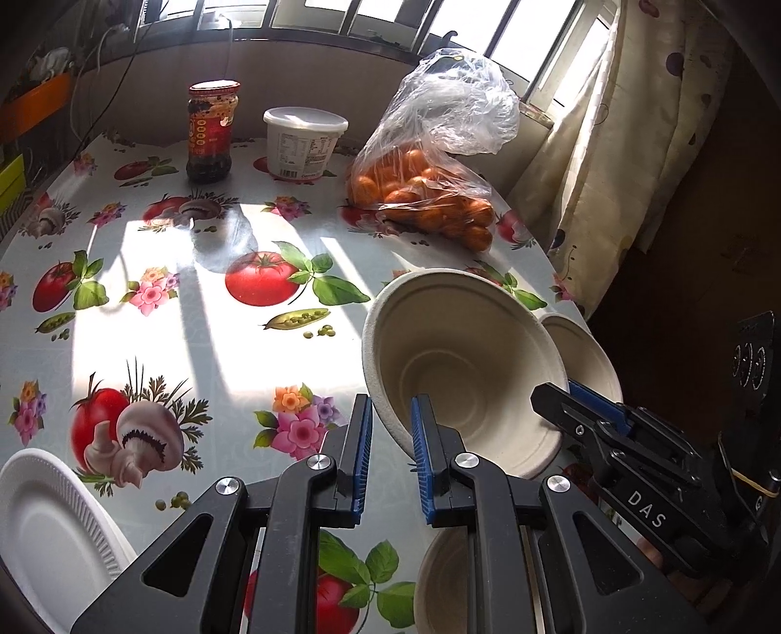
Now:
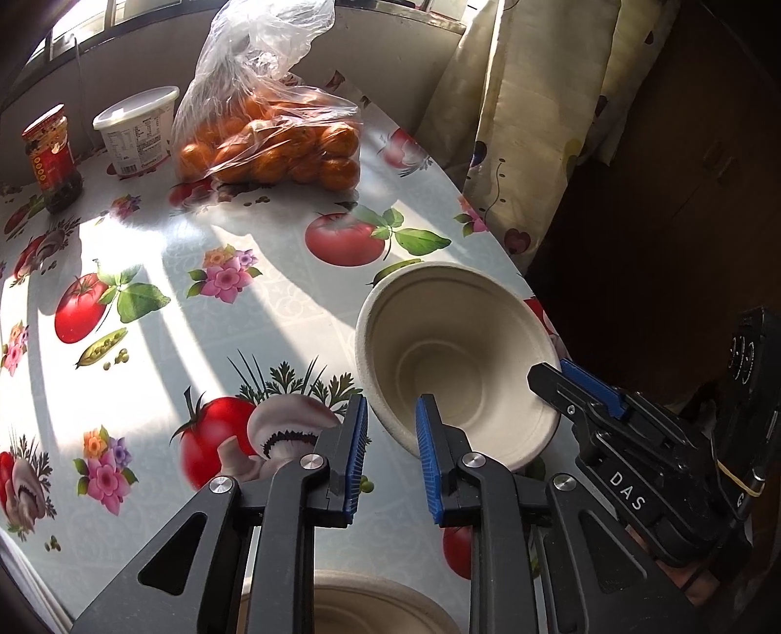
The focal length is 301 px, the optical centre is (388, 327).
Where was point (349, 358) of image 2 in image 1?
hidden
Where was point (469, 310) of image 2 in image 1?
[572, 347]
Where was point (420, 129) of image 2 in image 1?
hidden
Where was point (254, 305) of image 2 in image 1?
hidden
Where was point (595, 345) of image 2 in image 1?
hidden
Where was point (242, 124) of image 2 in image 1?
[411, 176]
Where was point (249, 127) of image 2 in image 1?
[419, 181]
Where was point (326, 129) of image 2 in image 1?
[474, 202]
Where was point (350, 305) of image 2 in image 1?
hidden
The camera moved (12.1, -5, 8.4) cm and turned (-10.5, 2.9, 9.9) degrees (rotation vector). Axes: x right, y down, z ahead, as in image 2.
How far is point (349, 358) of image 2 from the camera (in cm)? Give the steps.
Match in image 1: hidden, so can't triangulate
Depth: about 19.4 cm
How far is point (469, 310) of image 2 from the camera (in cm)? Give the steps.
Match in image 1: (572, 347)
Lens distortion: too large to triangulate
Depth: about 19.4 cm
